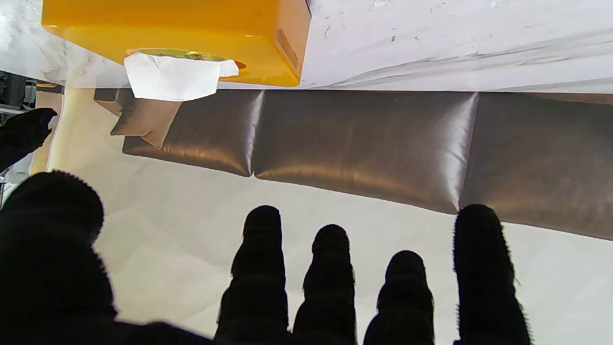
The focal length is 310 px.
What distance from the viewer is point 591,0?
216mm

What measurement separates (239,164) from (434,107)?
382 mm

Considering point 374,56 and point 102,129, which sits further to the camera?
point 102,129

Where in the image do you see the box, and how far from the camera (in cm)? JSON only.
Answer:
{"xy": [171, 12], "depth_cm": 18.2}

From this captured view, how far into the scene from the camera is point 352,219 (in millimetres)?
535

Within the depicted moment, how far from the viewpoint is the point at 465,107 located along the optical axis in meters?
0.48

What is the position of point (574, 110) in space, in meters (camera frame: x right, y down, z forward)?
(0.378, -0.088, 0.421)

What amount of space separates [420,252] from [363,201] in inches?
4.76

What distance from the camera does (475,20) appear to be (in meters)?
0.27

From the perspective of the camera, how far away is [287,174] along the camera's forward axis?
0.59m

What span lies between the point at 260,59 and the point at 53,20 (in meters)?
0.13

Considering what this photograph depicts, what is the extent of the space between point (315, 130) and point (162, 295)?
48.2 cm

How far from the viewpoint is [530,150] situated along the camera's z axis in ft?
1.43

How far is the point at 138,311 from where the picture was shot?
0.69 meters

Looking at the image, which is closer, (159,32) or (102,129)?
(159,32)

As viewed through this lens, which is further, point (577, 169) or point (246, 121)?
point (246, 121)

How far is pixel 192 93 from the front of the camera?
0.897 ft

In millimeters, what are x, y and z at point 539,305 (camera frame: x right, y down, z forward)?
(325, 185, 418)
